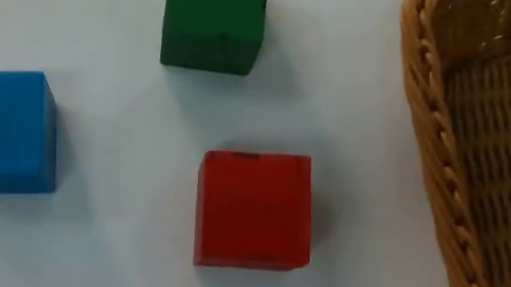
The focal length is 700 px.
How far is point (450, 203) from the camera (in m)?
0.30
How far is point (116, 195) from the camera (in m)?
0.36
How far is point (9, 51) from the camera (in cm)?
37.8
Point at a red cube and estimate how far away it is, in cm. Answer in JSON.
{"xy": [252, 210], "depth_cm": 31.2}
